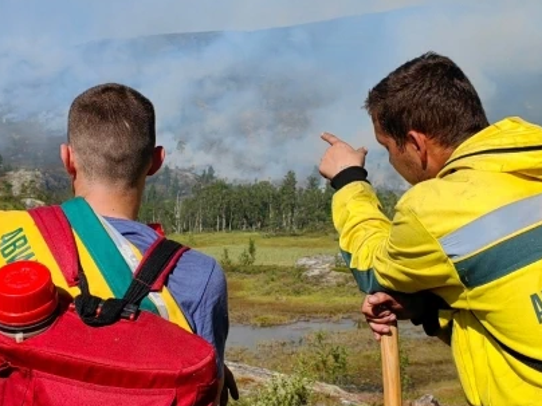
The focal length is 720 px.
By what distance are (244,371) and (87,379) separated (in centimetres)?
2026

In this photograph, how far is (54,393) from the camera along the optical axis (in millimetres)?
2056

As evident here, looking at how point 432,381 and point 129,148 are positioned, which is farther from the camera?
point 432,381

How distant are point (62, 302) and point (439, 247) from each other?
3.78ft

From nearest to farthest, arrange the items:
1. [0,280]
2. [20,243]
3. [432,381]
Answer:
[0,280]
[20,243]
[432,381]

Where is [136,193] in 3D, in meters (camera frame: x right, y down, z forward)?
(-0.51, -0.04, 2.73)

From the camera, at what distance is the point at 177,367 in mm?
2100

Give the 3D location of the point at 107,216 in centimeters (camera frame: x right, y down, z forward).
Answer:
(-60, 5, 265)

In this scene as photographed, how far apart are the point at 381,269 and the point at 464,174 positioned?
412 mm

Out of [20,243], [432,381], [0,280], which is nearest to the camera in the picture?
[0,280]

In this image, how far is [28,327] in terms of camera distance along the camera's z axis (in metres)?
2.06

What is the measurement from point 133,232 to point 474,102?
4.23 ft

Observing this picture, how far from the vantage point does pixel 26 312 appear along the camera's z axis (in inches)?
79.9

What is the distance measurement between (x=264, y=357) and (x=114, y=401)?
1168 inches

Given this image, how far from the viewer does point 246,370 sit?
22100 millimetres

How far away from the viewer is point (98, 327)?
212 centimetres

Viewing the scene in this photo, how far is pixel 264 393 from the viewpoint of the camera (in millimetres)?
13027

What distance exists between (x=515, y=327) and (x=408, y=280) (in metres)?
0.35

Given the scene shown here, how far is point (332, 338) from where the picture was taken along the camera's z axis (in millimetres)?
36283

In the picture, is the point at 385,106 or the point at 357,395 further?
the point at 357,395

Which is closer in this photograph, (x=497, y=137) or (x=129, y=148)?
(x=497, y=137)

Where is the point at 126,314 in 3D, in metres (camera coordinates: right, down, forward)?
(-0.43, 0.33, 2.17)

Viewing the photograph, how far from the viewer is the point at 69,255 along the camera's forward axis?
2.35 meters
